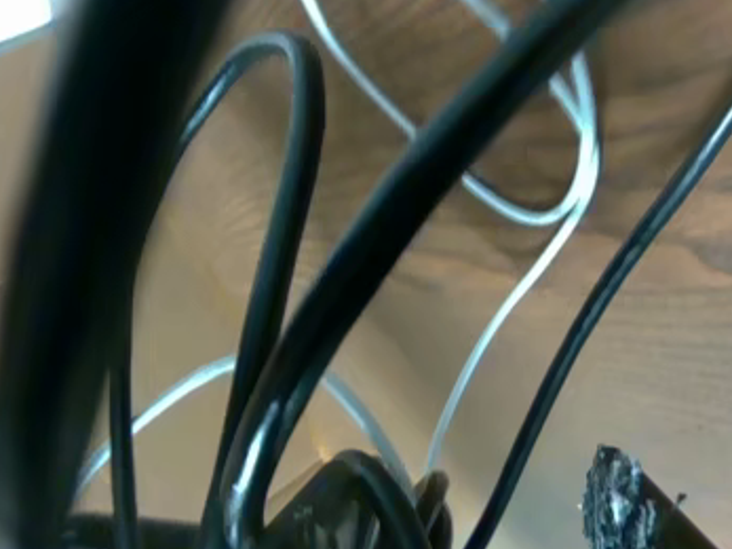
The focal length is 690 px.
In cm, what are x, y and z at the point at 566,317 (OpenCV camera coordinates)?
(6.3, 1.4, 20.7)

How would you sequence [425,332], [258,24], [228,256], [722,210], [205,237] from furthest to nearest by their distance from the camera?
1. [205,237]
2. [228,256]
3. [425,332]
4. [258,24]
5. [722,210]

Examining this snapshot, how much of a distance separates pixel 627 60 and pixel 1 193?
0.80m

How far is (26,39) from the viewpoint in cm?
80.7

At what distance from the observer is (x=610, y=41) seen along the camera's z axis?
13.3cm

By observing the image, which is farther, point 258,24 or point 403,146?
point 258,24

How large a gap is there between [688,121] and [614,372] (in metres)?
0.10

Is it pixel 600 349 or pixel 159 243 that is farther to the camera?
pixel 159 243

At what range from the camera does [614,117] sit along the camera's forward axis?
143 mm

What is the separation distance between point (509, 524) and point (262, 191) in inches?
9.80

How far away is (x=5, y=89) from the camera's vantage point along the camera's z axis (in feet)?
2.62

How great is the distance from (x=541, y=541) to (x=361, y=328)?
0.16m

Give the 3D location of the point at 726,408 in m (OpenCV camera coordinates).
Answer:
(0.093, 0.035, 0.165)

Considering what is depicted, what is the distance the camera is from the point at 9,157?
2.625 feet

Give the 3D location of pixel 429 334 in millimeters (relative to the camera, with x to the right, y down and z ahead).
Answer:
(31, 28, 323)

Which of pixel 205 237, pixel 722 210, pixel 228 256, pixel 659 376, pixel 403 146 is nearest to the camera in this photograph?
pixel 722 210

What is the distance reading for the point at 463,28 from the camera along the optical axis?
172 mm

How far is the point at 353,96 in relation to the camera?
0.25m

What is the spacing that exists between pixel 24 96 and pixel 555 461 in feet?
2.44

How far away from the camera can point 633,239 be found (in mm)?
160

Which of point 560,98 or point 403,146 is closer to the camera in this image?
point 560,98

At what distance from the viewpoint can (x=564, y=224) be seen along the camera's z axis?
0.18 m

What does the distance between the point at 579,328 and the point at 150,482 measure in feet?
2.43
